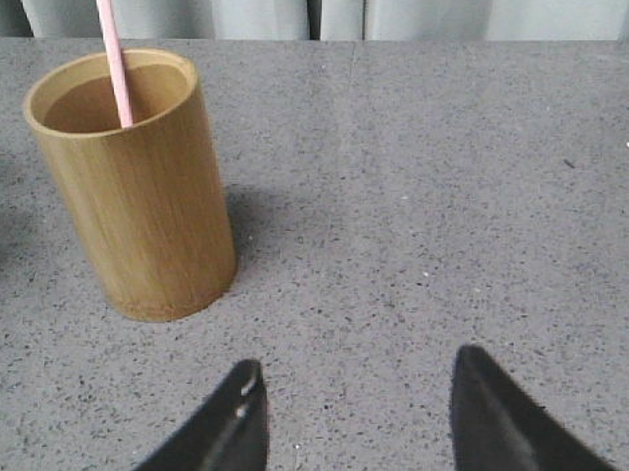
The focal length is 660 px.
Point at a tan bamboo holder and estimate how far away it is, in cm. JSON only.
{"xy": [138, 187], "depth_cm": 30.8}
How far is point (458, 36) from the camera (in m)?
0.65
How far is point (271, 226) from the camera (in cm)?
43.5
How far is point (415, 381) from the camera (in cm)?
34.2
